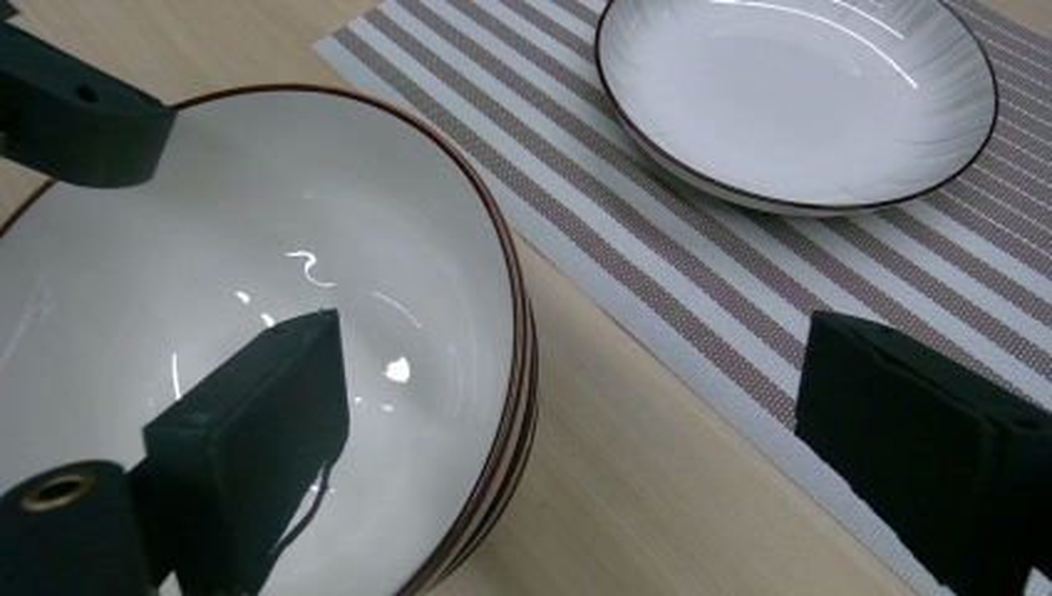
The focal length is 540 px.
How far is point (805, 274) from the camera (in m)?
0.237
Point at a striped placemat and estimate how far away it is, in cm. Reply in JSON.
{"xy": [710, 274], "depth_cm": 23.8}
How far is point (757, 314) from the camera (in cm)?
22.9
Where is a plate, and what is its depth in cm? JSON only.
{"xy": [810, 105], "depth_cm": 27.3}
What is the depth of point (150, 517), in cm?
5.9
